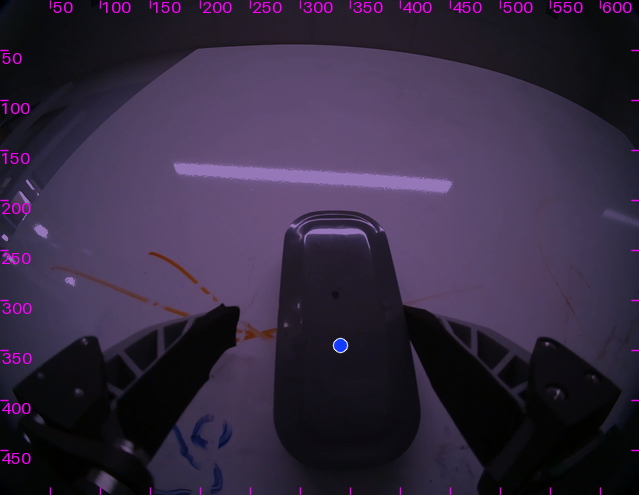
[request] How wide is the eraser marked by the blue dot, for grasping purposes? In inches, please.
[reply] 2.1 inches.
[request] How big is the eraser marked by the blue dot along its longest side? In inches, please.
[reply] 4.5 inches.
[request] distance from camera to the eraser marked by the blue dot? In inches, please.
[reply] 3.7 inches.
